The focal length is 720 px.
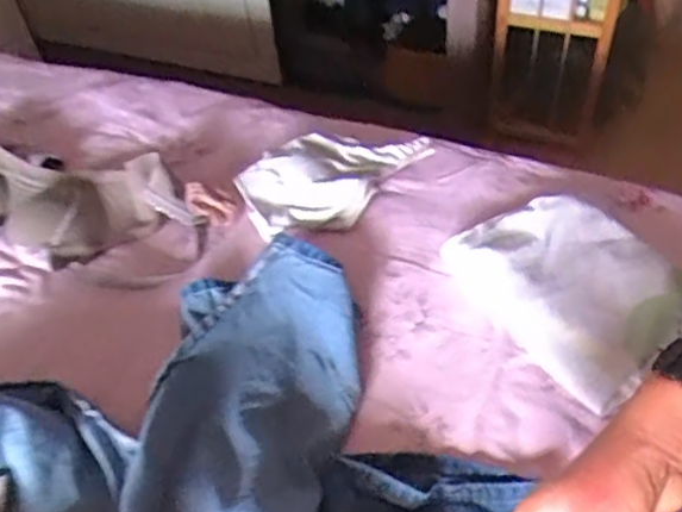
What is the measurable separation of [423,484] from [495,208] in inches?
16.40

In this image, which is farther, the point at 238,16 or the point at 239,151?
the point at 238,16

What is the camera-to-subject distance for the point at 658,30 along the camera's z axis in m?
1.737

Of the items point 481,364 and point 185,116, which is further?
point 185,116

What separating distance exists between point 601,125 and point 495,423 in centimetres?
102.9

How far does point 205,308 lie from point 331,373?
0.502ft

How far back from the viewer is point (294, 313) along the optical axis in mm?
756

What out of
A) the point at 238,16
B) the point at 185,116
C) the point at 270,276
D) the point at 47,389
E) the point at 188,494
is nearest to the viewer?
the point at 188,494

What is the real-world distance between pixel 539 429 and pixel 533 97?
1009mm

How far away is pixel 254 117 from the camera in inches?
42.66

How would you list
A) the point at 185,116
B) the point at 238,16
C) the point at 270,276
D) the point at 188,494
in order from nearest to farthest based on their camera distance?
the point at 188,494 < the point at 270,276 < the point at 185,116 < the point at 238,16

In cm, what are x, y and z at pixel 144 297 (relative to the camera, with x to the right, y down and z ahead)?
(-22.3, 4.7, 82.3)

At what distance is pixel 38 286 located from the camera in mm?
855

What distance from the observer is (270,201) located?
2.945ft

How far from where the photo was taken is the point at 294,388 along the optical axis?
72.2 centimetres

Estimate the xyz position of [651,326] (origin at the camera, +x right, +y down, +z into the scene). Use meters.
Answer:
(0.306, 0.070, 0.704)

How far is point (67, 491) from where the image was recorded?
603 millimetres

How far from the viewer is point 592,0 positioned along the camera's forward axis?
1.422 metres

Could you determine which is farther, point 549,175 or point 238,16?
point 238,16

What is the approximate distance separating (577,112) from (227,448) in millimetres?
1162

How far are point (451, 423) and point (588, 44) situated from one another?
3.417ft

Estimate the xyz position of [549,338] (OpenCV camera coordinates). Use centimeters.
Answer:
(21.1, 8.4, 72.6)

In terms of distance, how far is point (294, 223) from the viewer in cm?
85.7
